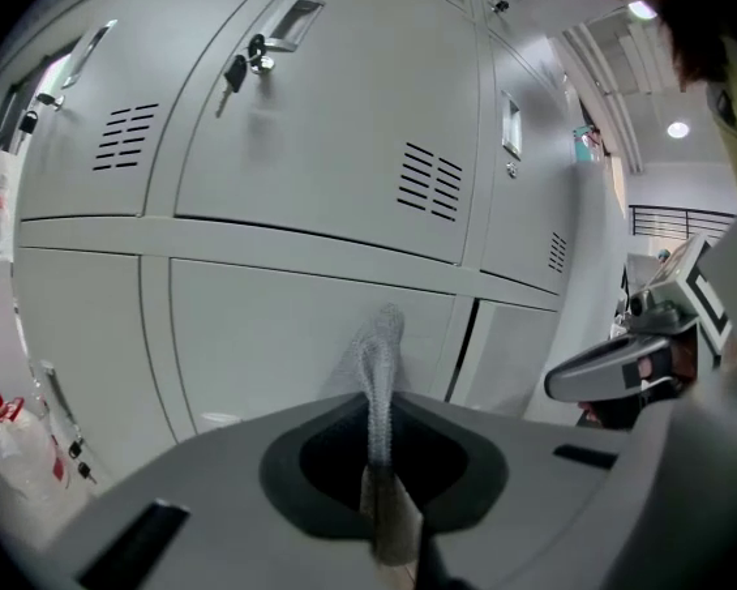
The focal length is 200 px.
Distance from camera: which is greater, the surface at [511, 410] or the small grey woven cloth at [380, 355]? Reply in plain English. Of the surface at [511, 410] and the small grey woven cloth at [380, 355], the one with the larger depth is the surface at [511, 410].
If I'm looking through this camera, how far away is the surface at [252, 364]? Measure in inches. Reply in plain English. The estimated depth of the surface at [252, 364] from the camera is 5.8 inches.
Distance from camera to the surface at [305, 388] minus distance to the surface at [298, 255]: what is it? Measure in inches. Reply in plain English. The surface at [305, 388] is more remote from the camera than the surface at [298, 255] by 0.9 inches.
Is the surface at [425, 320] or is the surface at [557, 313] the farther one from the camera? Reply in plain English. Between the surface at [425, 320] and the surface at [557, 313], the one lying at greater depth is the surface at [557, 313].
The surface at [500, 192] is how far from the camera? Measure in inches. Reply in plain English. The z-distance from the camera to the surface at [500, 192] is 7.6 inches.
